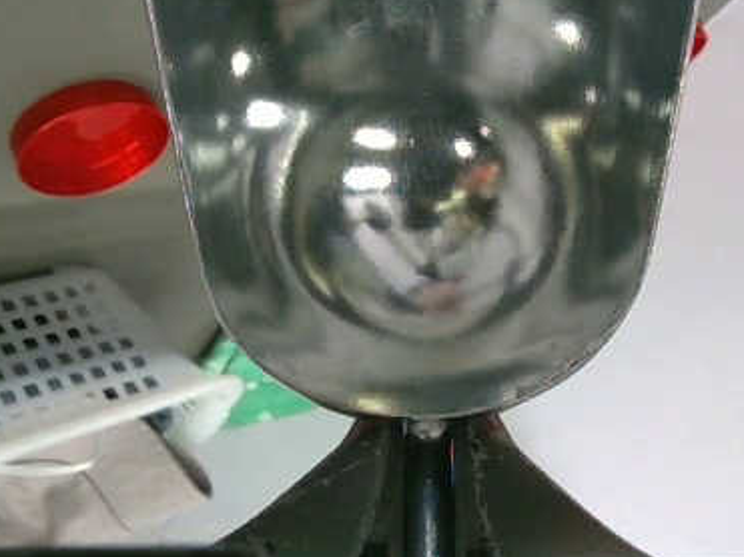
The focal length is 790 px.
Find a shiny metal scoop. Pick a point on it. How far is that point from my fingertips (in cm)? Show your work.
Where the fingertips would meet: at (435, 392), depth ≈ 14.9 cm
Shiny metal scoop: at (422, 3), depth ≈ 10.1 cm
Ahead = object depth − fingertip depth = 10.1 − 14.9 = -4.8 cm
Right of the fingertips ≈ -0.1 cm
Down from the fingertips ≈ -5.7 cm
Distance = √(ahead² + right² + down²) = √((-4.8)² + (-0.1)² + (-5.7)²) = 7.5 cm
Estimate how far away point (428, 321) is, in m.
0.12
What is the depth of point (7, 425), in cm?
34.4
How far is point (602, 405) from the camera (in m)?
0.76
